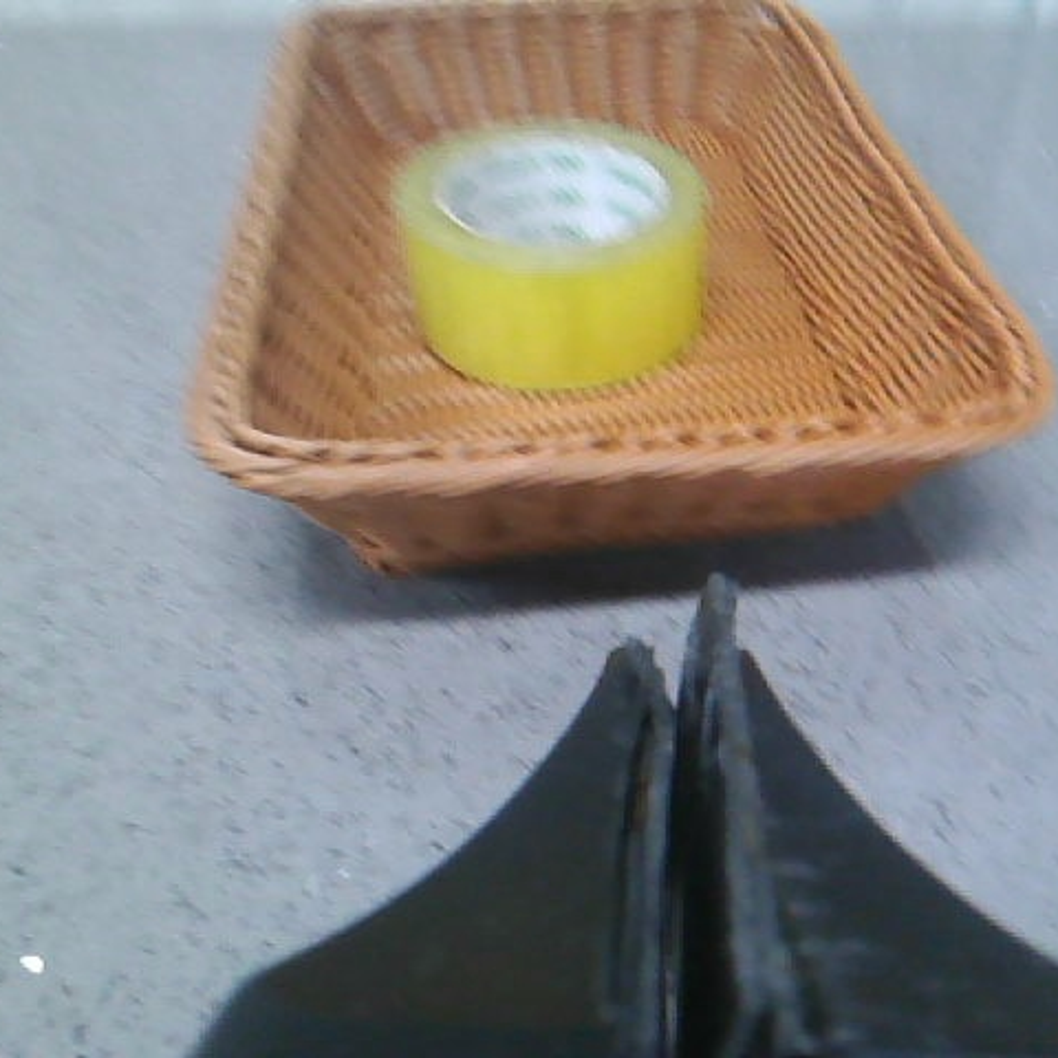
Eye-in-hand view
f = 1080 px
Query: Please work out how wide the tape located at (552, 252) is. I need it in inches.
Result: about 4.1 in
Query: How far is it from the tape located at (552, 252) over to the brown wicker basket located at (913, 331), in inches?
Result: about 5.0 in
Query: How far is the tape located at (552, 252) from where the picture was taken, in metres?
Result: about 0.359 m
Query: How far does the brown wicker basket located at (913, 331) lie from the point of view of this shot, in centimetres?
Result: about 37.4 cm
